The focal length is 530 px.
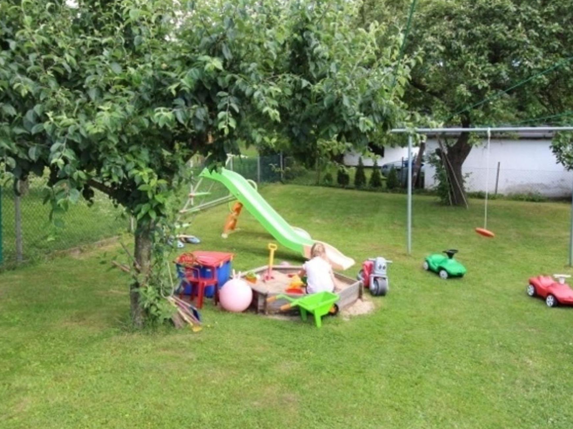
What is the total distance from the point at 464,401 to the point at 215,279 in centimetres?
332

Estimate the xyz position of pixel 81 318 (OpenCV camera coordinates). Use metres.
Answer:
(-2.26, 1.15, 5.88)

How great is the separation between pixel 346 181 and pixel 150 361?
18012 millimetres

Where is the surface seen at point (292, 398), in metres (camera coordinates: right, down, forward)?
(0.05, 1.46, 4.16)

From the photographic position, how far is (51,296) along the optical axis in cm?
663

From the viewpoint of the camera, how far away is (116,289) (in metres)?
6.99

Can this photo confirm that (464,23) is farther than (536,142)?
No

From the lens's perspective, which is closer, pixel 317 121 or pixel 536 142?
pixel 317 121

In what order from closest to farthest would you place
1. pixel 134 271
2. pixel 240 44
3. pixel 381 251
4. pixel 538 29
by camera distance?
1. pixel 240 44
2. pixel 134 271
3. pixel 381 251
4. pixel 538 29

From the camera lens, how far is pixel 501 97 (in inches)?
481

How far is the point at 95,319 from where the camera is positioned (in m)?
5.84

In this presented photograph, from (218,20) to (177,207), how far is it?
77.5 inches

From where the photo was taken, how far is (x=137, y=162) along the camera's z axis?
4337 millimetres

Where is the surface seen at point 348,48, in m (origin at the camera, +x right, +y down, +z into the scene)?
(0.57, -1.54, 4.83)

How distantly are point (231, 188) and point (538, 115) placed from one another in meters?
7.72

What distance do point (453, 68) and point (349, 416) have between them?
10.8 metres

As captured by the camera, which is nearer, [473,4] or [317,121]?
[317,121]

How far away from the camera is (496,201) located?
18513 millimetres

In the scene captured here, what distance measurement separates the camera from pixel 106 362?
4.72m

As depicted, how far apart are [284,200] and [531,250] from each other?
846cm

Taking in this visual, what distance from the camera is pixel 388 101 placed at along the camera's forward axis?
4685mm

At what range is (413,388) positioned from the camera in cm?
436

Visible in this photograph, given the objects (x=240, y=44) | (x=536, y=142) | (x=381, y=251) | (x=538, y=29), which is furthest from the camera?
(x=536, y=142)
